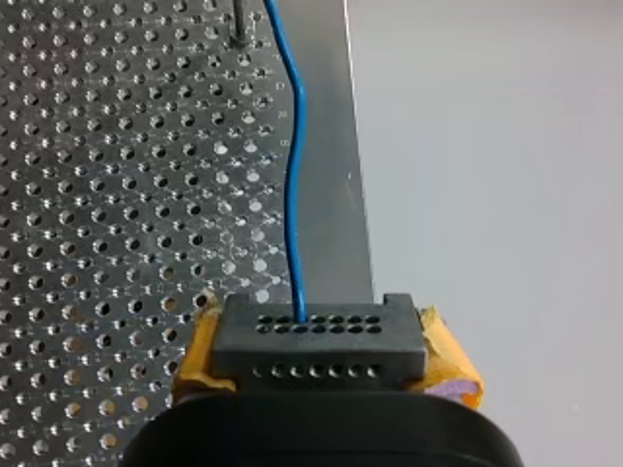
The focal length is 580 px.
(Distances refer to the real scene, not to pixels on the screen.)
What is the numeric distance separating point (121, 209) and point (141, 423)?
13.5 cm

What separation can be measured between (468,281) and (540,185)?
8.4cm

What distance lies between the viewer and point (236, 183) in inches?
15.19

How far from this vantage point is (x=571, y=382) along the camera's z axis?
15.29 inches

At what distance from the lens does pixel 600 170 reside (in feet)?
1.346

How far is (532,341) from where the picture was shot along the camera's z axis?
15.37 inches

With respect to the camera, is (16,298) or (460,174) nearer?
(16,298)

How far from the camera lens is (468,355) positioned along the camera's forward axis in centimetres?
38.6

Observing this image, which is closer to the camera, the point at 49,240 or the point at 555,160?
the point at 49,240

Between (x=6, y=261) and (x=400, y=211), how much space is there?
254 mm

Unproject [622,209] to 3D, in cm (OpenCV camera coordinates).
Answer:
(21.4, -1.7, 40.7)

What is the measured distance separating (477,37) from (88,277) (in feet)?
1.019

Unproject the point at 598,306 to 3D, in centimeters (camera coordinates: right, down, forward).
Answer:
(19.3, 4.9, 39.6)

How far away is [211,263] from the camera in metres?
0.376

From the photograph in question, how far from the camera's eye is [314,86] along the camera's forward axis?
0.401 meters

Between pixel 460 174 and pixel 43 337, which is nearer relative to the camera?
pixel 43 337

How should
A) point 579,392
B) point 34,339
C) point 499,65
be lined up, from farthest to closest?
point 499,65, point 579,392, point 34,339

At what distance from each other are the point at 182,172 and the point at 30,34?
13.8 centimetres

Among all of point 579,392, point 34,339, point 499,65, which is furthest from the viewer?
point 499,65

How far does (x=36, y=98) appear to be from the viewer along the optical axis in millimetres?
389

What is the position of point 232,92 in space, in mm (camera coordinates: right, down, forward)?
(-53, -95, 396)

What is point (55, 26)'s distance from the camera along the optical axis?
0.396m

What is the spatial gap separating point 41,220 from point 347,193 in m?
0.197
